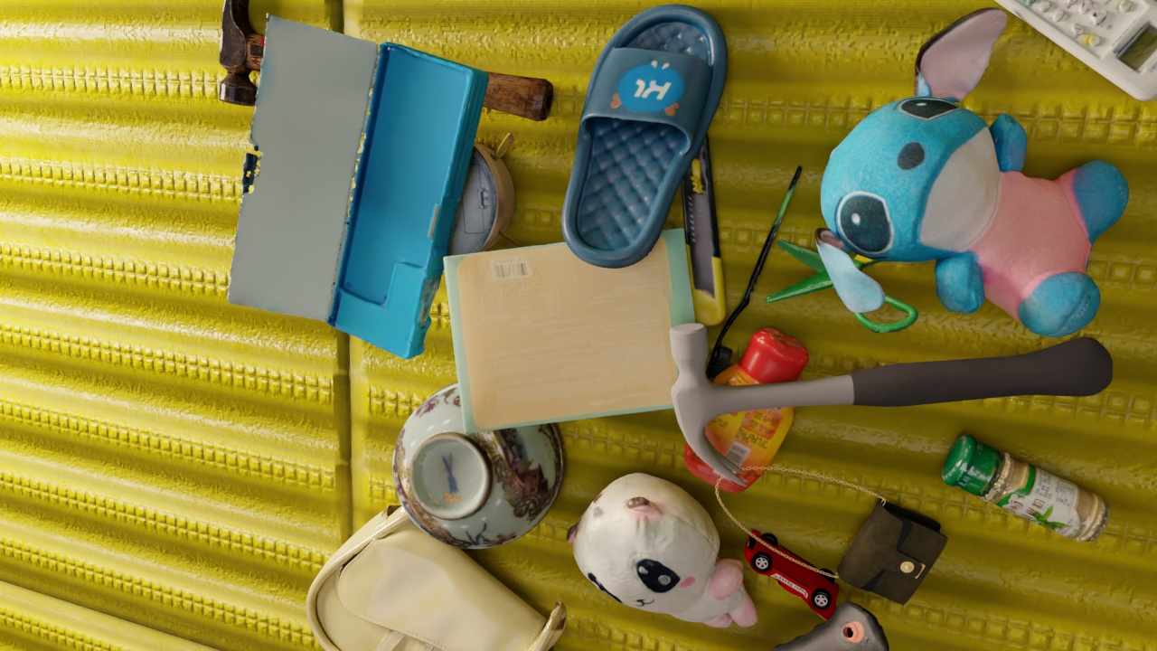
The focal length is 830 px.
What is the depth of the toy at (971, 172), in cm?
56.4
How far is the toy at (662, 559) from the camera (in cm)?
70.8
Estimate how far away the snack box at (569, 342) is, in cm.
66.7
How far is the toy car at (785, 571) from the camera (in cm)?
69.7
